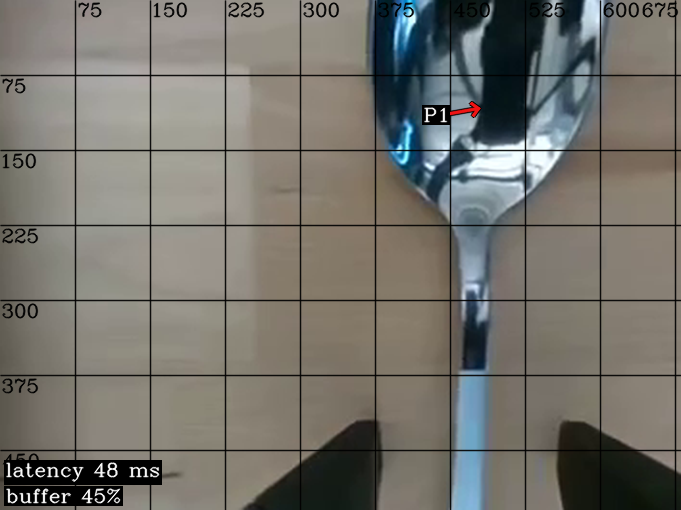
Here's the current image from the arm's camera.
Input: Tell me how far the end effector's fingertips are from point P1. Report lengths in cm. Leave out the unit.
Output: 5.5
